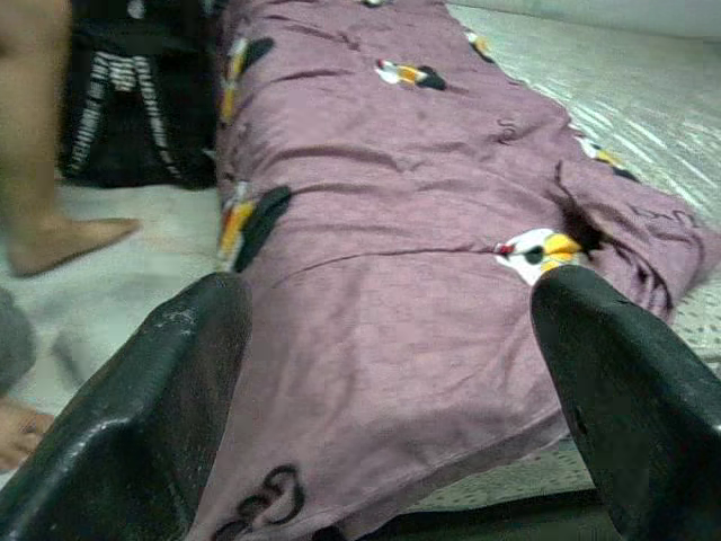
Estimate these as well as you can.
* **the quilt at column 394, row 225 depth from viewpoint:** 43 centimetres.
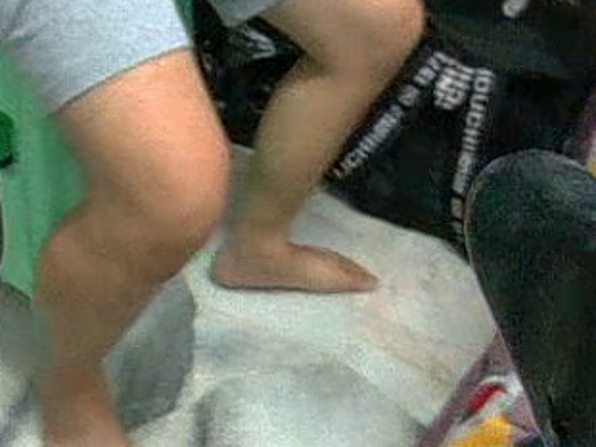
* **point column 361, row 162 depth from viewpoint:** 120 centimetres.
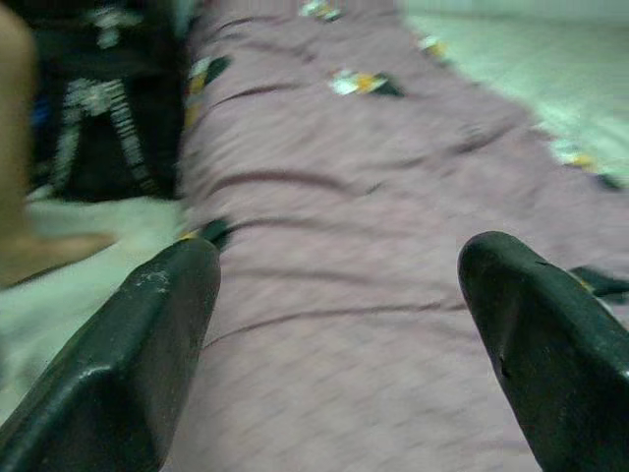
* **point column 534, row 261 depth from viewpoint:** 8 centimetres.
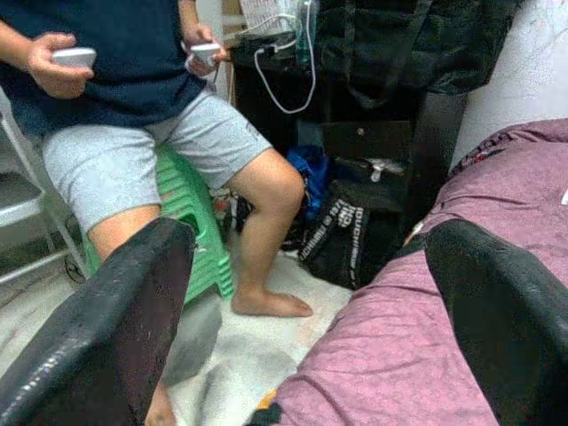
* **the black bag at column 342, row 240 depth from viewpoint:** 107 centimetres.
